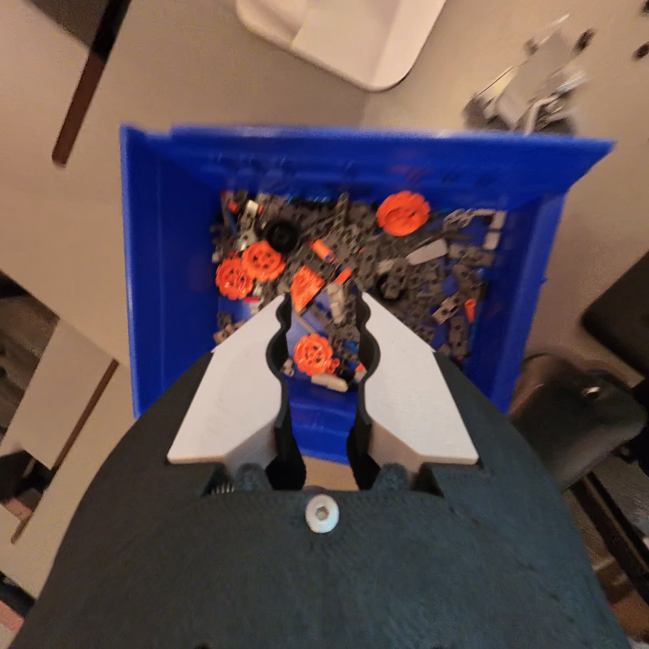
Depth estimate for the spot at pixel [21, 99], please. The estimated depth of the spot at pixel [21, 99] from the camera is 11.3 in.
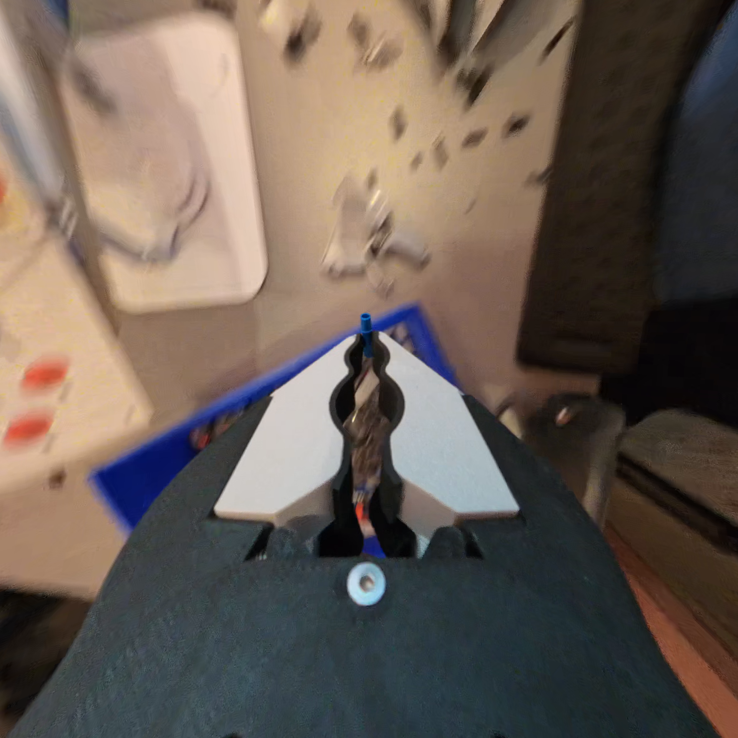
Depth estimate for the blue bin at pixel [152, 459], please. The estimated depth of the blue bin at pixel [152, 459] from the camera is 11.6 in.
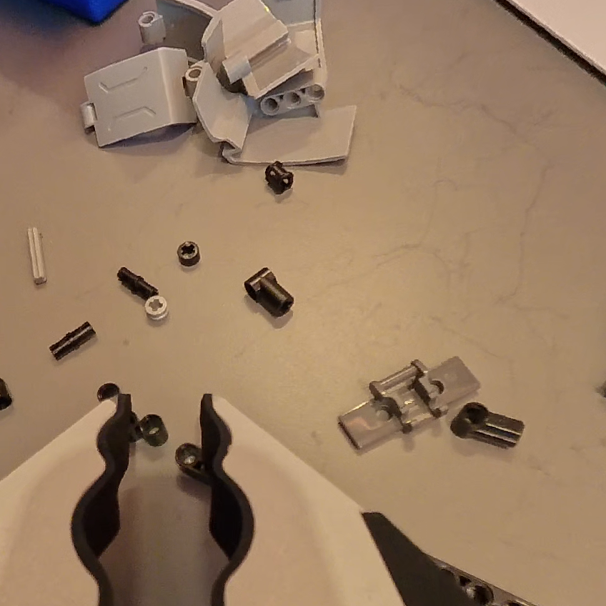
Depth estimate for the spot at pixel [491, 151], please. The estimated depth of the spot at pixel [491, 151] from the camera is 9.1 in.
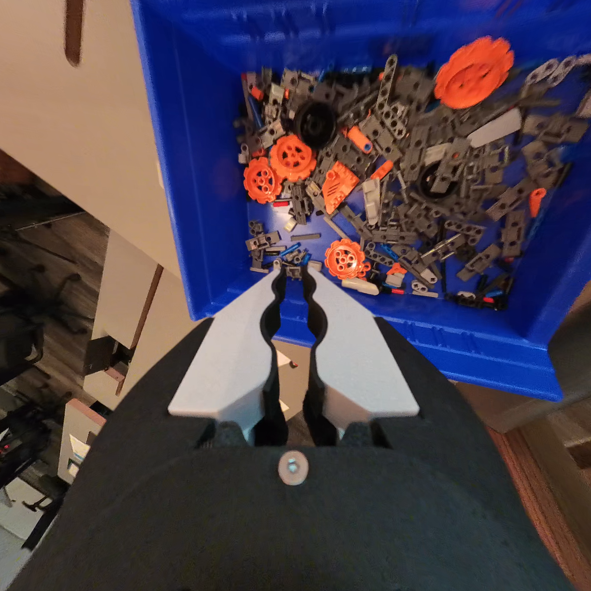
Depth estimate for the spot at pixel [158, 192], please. The estimated depth of the spot at pixel [158, 192] from the camera is 11.6 in.
